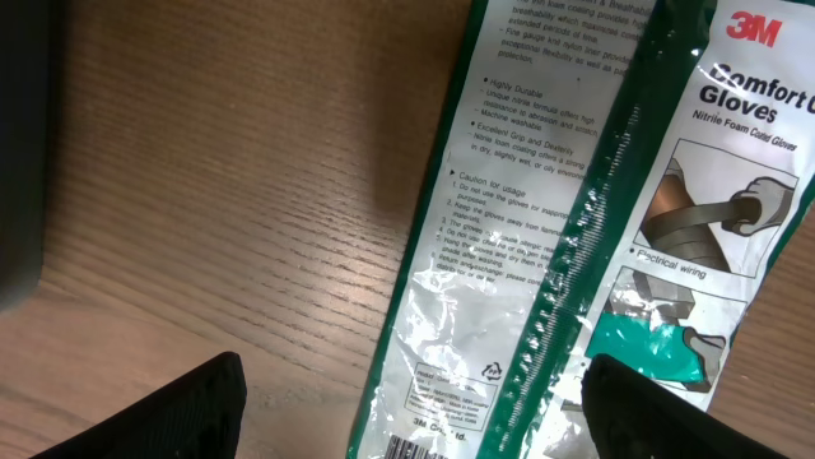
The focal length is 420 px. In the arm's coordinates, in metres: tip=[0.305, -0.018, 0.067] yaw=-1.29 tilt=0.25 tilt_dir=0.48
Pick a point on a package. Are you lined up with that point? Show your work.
Package: at (618, 193)
Going straight down, the gripper lands at: (418, 281)
Gap right in the picture ≈ 0.070 m
Gap up in the picture ≈ 0.036 m
Picture right, in the arm's axes = (cos(yaw), sin(yaw)) = (cos(-1.29), sin(-1.29)) = (0.277, -0.961)
Picture up, in the arm's axes = (-sin(yaw), cos(yaw)) = (0.961, 0.277)
Move = gap right * picture right + gap up * picture up = 0.070 * (0.277, -0.961) + 0.036 * (0.961, 0.277) = (0.054, -0.057) m
New position = tip + move = (0.305, -0.018) + (0.054, -0.057) = (0.359, -0.075) m
Distance to move = sqrt(0.054^2 + (-0.057)^2) = 0.079 m
Lined up (within 0.02 m)? 0.079 >= 0.02, so no
